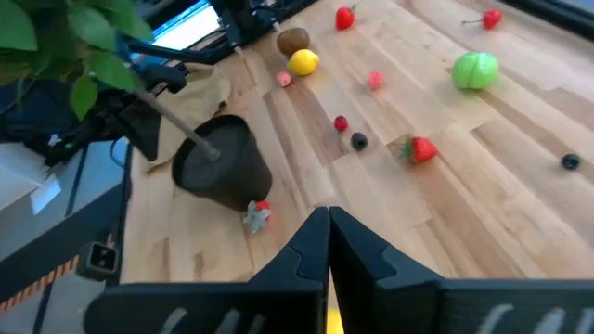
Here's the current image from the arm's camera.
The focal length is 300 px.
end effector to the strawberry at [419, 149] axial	0.236 m
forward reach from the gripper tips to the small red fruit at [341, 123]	0.337 m
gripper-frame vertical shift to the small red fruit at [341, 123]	0.039 m down
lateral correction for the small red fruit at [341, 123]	right
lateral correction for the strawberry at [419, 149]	right
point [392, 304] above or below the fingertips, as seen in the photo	below
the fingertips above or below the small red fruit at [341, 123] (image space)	below
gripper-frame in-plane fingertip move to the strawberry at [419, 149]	0.123 m right; 0.047 m down
